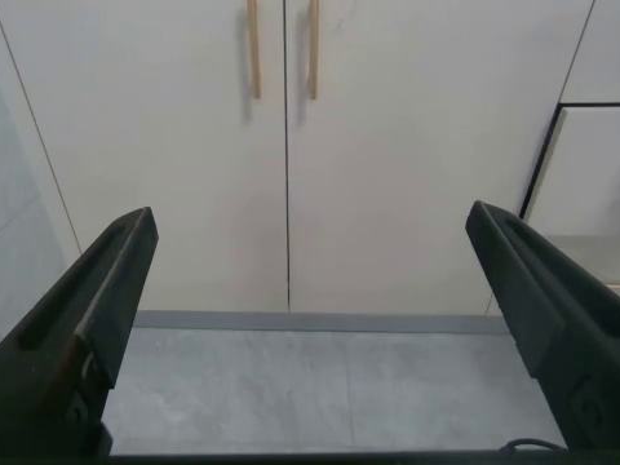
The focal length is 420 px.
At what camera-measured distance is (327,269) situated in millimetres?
838

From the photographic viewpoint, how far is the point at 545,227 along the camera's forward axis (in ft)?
2.580

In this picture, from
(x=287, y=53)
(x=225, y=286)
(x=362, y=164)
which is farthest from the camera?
(x=225, y=286)

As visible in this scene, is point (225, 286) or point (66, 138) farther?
point (225, 286)

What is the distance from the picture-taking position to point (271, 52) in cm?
59.9

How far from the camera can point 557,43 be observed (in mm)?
609

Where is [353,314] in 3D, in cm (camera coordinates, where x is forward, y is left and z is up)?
(91.6, -9.1, -17.8)

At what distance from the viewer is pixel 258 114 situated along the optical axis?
0.651 metres

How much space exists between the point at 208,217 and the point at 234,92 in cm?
23.5

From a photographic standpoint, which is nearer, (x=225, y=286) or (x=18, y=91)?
(x=18, y=91)

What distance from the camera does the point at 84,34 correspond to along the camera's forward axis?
0.573 metres

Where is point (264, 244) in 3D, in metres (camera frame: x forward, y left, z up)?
(0.799, 0.088, -0.024)

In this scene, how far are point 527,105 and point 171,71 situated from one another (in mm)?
535

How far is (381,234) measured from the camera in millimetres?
792

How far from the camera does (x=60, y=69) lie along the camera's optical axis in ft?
1.961

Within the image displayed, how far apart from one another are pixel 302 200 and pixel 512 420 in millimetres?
607

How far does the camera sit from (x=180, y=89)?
624 mm

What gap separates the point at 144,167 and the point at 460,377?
2.531ft

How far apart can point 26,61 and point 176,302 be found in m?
0.511

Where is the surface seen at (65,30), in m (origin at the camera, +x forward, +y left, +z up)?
(0.568, 0.342, 0.282)

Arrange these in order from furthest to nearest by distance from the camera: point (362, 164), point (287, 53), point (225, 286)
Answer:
point (225, 286) > point (362, 164) > point (287, 53)

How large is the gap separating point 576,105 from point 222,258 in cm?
64.1

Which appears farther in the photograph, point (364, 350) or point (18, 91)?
point (364, 350)
